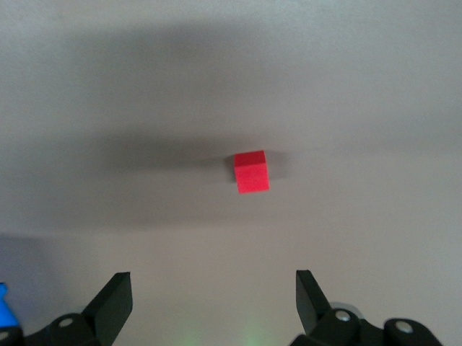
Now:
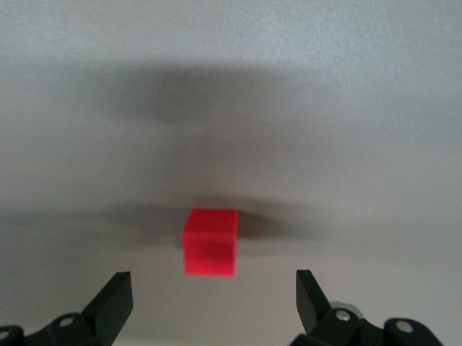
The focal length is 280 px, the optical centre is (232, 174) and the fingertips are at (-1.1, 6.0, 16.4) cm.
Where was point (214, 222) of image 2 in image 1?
[252, 158]
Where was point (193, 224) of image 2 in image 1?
[239, 162]
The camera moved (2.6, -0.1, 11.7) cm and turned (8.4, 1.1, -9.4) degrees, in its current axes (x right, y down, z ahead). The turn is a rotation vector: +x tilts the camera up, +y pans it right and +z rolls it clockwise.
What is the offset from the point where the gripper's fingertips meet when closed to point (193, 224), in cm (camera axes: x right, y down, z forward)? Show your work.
In image 1: (239, 162)
Lens distortion: small
Corrected for the turn = (239, 162) rotated by (-8.4, -1.1, 9.4) degrees = (232, 204)
Parallax in x = 232 - 193 = 39 px
Pixels from centre = 232 - 232 = 0 px
Depth = (focal length · move right - pixels from centre · move ahead) / parallax = (280 · 2.6 - 0 · 11.7) / 39 = (728 - 0) / 39 = 728 / 39 = 18.7 cm
Right of the camera = (x - centre x) · depth / focal length = (193 - 232) · 18.7 / 280 = -2.6 cm
Down from the camera = (y - centre y) · depth / focal length = (224 - 174) · 18.7 / 280 = 3.3 cm
Offset = (right, down, depth) - fingertips = (-2.6, 3.3, 18.7) - (-1.1, 6.0, 16.4) = (-1.5, -2.7, 2.3) cm
Would the fingertips close on that exact spot? no
